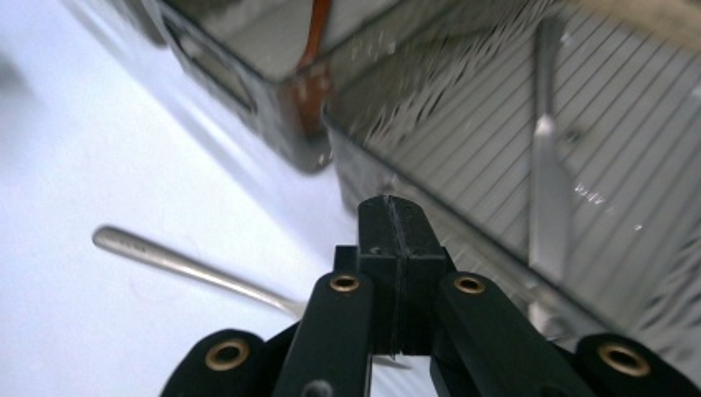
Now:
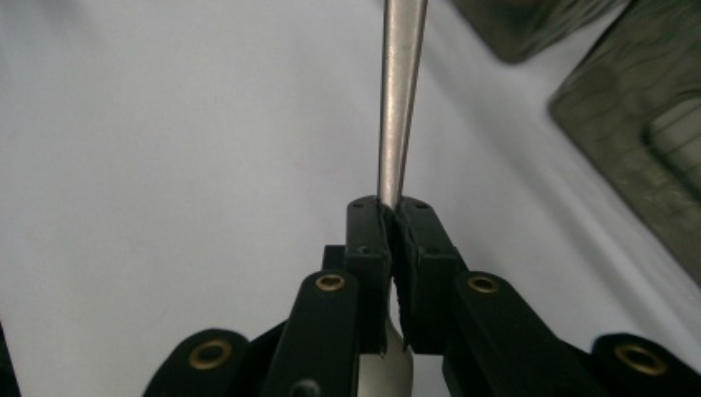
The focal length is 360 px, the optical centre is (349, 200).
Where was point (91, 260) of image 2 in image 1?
out of view
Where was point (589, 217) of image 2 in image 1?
hidden
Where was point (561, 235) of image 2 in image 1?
hidden
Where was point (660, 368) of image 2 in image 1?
on the gripper
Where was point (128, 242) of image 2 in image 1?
out of view
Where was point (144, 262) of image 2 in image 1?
out of view
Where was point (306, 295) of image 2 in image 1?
on the gripper
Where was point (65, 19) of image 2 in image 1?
out of view
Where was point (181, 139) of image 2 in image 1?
[36, 301]
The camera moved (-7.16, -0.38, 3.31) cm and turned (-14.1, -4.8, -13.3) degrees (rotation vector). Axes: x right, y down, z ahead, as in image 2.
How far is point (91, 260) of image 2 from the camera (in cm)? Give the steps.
In image 1: out of view, so can't triangulate
Estimated depth ≈ 16.3 cm
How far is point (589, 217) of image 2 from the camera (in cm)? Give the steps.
In image 1: hidden, so can't triangulate
Estimated depth ≈ 15.1 cm
